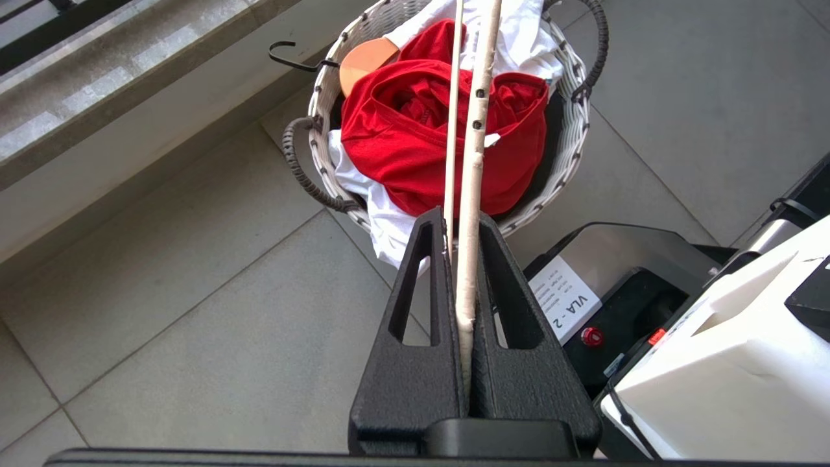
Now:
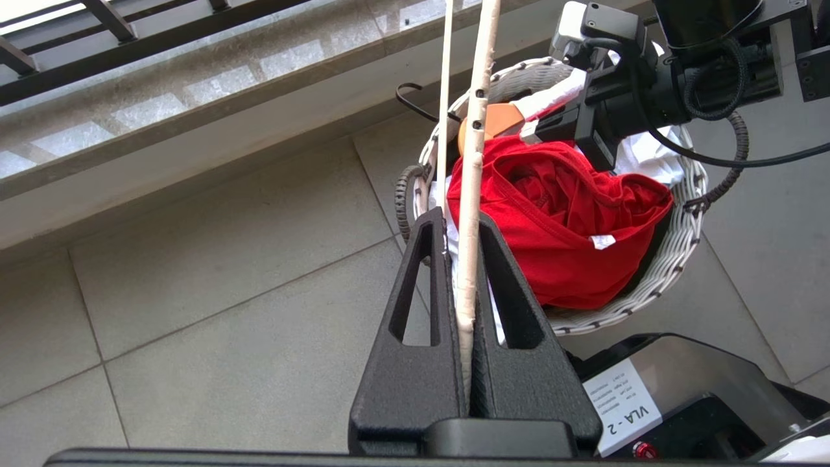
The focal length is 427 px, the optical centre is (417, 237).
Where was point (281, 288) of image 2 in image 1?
[227, 286]
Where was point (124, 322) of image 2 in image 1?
[73, 360]
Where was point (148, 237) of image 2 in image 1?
[75, 269]
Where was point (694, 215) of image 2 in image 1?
[580, 103]
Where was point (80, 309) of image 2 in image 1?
[22, 360]
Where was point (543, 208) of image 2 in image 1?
[427, 123]
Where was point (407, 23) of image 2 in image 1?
out of view
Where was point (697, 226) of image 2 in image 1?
[585, 112]
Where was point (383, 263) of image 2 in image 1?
[321, 235]
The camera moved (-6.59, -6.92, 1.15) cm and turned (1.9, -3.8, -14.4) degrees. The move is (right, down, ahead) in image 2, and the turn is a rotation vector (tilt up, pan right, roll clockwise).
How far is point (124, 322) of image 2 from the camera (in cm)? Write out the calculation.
Match in image 1: (73, 360)
Lens distortion: small
With the camera's turn undone = (73, 360) rotated by (-1.9, 3.8, 14.4) degrees = (95, 286)
Disparity in y = 286 - 322 = -36 px
Pixels from centre = 286 - 237 = 49 px
Depth = (focal length × move down - pixels from centre × move ahead) / disparity = (427 × (-6.92) - 49 × 1.15) / (-36) = (-2954.84 - 56.35) / (-36) = -3011.19 / (-36) = 83.6 cm
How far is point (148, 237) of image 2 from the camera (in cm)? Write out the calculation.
Match in image 1: (75, 269)
Lens distortion: small
With the camera's turn undone = (75, 269) rotated by (-1.9, 3.8, 14.4) degrees = (120, 203)
Disparity in y = 203 - 237 = -34 px
Pixels from centre = 203 - 237 = -34 px
Depth = (focal length × move down - pixels from centre × move ahead) / disparity = (427 × (-6.92) - (-34) × 1.15) / (-34) = (-2954.84 - (-39.1)) / (-34) = -2915.74 / (-34) = 85.8 cm
